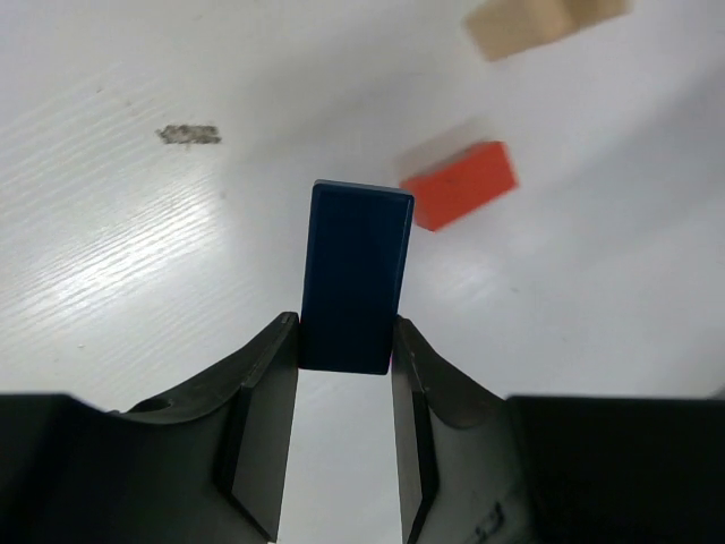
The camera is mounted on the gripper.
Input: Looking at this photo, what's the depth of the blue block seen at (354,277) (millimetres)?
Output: 137 millimetres
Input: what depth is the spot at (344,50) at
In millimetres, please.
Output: 250 millimetres
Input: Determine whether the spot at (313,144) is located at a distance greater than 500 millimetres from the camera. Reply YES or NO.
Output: NO
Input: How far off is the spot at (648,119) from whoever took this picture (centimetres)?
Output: 30.7 centimetres
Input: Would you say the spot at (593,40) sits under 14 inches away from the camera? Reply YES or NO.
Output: YES
